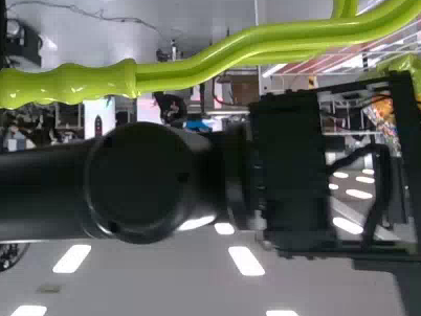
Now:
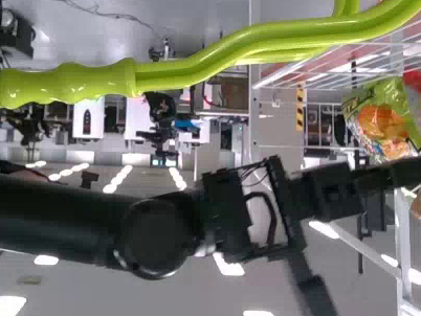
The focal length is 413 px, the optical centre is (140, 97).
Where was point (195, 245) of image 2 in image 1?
moved
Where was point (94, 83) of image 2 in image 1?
moved
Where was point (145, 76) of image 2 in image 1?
moved
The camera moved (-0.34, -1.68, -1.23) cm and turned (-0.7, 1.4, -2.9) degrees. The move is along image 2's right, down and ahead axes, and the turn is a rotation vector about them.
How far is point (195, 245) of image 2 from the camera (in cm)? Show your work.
Match in image 1: it moved, so can't triangulate
Depth ≈ 41.7 cm
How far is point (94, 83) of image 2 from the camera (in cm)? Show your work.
Match in image 1: it moved, so can't triangulate
Depth ≈ 16.3 cm
